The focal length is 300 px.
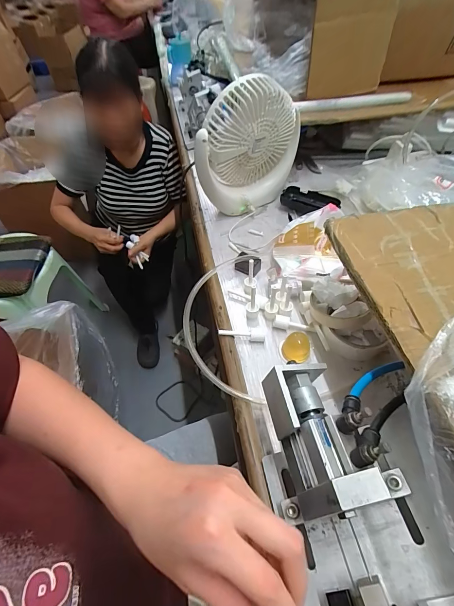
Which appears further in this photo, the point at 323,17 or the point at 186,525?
the point at 323,17

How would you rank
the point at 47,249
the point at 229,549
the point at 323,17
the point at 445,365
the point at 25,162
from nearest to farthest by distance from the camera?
the point at 229,549 < the point at 445,365 < the point at 323,17 < the point at 47,249 < the point at 25,162

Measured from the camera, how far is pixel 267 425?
1.169ft

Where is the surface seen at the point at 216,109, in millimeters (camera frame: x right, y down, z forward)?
(-16, -298, 469)

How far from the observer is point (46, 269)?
97.2cm

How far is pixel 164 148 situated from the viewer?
0.96 meters

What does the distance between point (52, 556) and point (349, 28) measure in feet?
2.74

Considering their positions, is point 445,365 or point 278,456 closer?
point 445,365

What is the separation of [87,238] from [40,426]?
2.617 feet

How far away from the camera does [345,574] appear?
252mm

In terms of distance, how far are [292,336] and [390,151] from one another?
495 millimetres

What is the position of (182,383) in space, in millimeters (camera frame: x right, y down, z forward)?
(-171, 311, 1168)

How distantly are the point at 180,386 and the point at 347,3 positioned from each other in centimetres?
112.2

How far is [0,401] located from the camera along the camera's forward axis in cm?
25.2

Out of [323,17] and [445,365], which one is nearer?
[445,365]

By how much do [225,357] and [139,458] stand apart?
19.2 cm

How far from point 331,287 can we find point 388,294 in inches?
5.30

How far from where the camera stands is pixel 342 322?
1.280 ft

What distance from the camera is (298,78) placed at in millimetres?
602

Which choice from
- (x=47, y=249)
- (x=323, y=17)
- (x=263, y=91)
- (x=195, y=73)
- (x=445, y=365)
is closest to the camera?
(x=445, y=365)

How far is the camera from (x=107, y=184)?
3.288ft

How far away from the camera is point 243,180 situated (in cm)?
58.2

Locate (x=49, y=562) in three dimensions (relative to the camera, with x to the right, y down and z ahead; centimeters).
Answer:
(-10.3, 15.0, 17.6)
